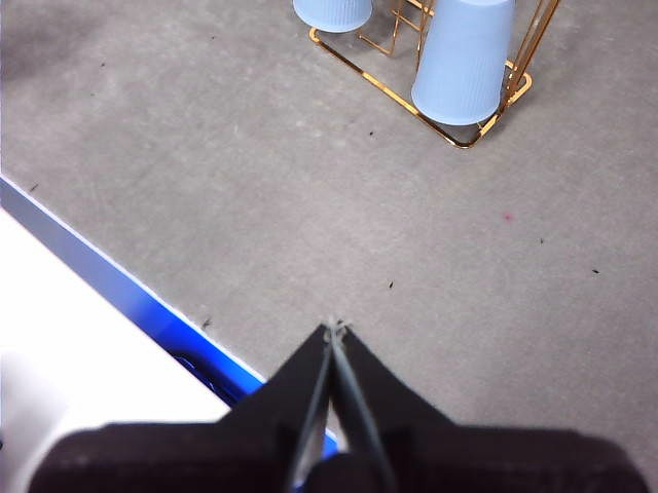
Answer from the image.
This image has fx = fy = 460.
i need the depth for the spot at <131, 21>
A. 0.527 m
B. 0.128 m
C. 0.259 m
A. 0.527 m
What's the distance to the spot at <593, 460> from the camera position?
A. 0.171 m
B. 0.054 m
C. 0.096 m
B. 0.054 m
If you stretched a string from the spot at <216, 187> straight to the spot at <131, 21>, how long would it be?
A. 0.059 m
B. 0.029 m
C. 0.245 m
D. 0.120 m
C. 0.245 m
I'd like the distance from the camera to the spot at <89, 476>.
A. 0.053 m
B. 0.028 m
A. 0.053 m
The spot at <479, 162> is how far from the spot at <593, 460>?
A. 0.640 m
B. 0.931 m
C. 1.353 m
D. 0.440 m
D. 0.440 m
